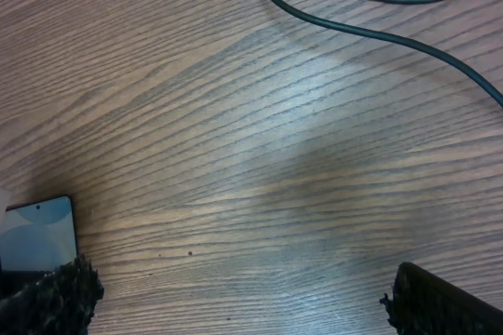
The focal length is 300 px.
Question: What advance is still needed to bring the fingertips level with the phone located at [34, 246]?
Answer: 13 cm

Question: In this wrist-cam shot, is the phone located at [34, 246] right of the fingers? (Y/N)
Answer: N

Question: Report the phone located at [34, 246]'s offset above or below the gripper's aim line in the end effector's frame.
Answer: down: 9 cm

